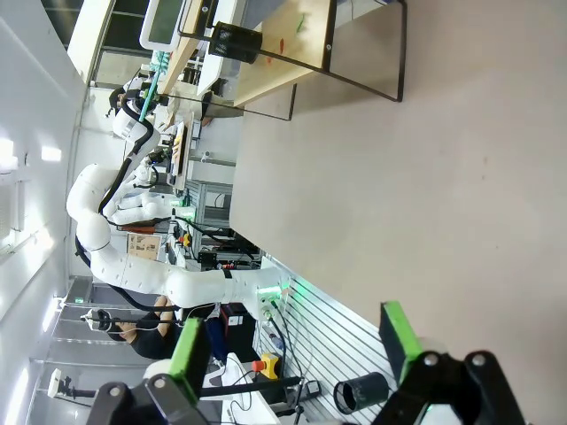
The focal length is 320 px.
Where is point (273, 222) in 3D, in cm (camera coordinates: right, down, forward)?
(-3.0, 0.9, 88.8)

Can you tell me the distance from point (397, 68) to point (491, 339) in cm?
45.1

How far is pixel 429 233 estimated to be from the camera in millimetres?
426

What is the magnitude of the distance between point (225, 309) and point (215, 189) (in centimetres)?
97.3

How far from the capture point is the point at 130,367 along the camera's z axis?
3.645 m

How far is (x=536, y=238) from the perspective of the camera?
280 mm

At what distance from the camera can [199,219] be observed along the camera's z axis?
2.379 m

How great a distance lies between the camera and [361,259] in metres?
0.554

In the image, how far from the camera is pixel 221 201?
131.37 inches

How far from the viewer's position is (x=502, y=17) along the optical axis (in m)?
0.296

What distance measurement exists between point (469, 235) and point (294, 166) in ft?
1.670

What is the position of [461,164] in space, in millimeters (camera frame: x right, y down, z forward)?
(240, -75, 381)

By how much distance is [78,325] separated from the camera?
4041 mm

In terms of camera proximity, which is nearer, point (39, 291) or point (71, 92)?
point (39, 291)

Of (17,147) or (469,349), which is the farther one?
(17,147)

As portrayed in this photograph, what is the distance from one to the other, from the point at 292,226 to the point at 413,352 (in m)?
0.689

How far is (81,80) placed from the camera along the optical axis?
421.2 cm

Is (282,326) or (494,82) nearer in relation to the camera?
(494,82)

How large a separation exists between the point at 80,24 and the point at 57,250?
3.905 metres

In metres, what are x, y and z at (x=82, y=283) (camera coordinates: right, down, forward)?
(-3.870, 1.240, 5.184)

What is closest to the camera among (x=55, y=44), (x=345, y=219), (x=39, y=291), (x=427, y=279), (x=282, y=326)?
(x=427, y=279)

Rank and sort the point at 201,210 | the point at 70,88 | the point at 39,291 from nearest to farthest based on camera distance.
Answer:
the point at 201,210 → the point at 39,291 → the point at 70,88

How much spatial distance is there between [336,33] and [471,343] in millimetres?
688
